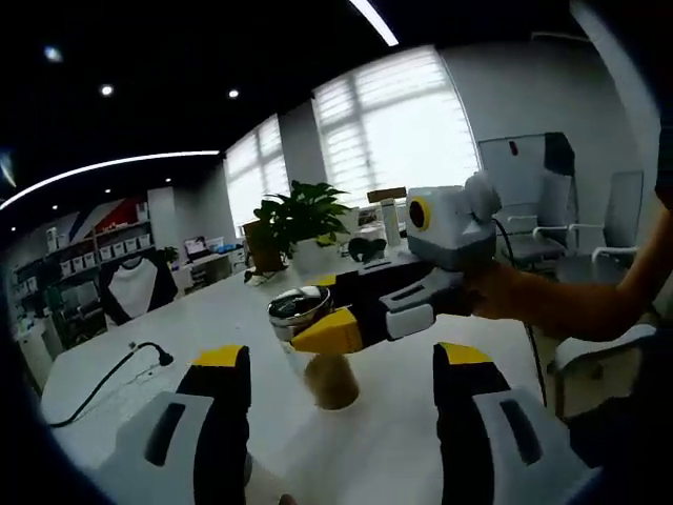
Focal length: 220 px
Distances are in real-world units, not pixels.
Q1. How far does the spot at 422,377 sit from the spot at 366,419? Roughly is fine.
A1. Roughly 9 centimetres.

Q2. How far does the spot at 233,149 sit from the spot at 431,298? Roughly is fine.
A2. Roughly 440 centimetres.

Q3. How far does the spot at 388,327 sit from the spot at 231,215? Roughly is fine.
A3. Roughly 445 centimetres.

